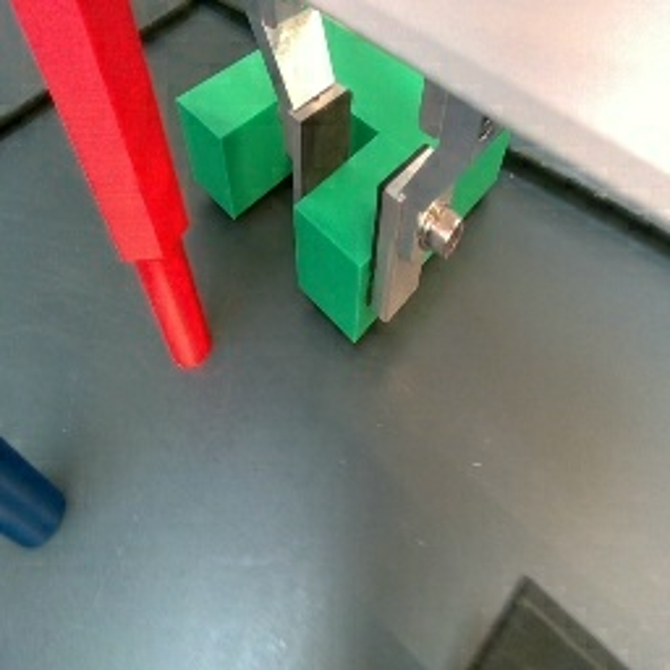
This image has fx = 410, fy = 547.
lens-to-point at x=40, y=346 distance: 15 centimeters
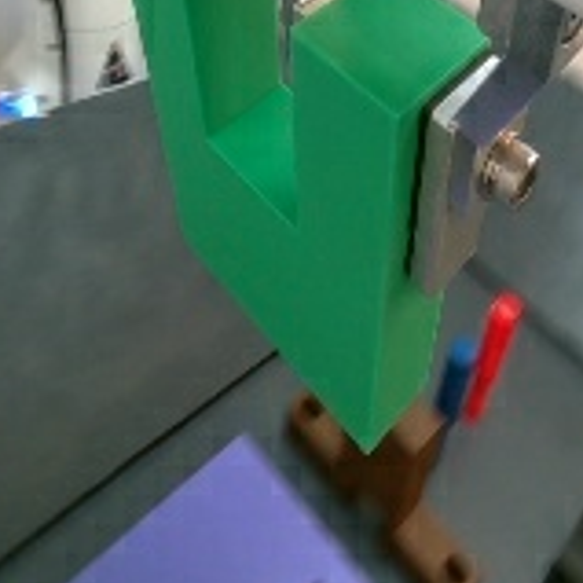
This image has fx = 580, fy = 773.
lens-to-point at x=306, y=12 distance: 13 centimeters
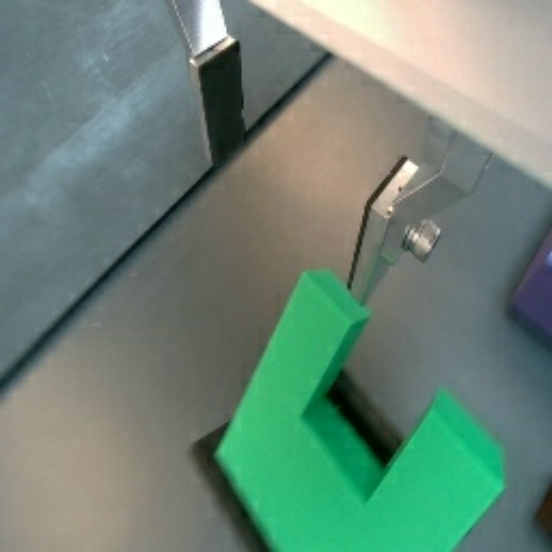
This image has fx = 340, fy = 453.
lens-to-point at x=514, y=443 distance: 21 centimeters
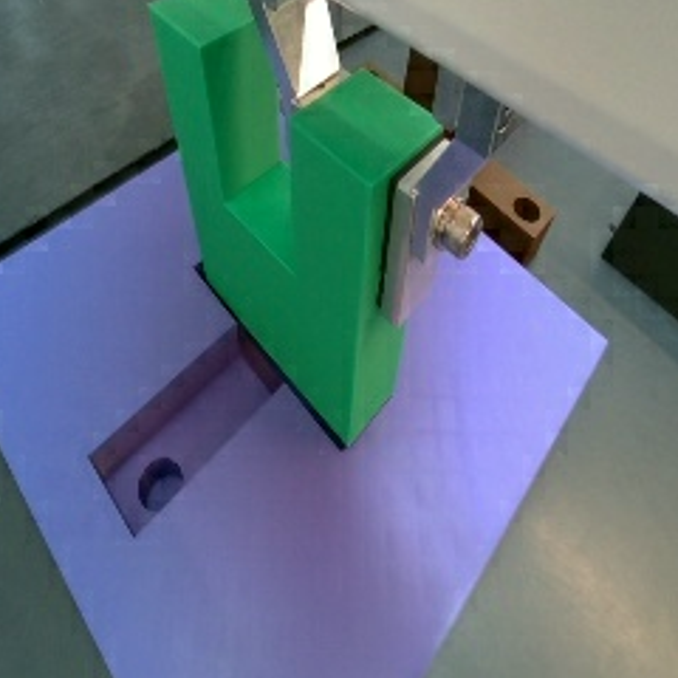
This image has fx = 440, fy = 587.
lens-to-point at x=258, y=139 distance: 17 centimeters
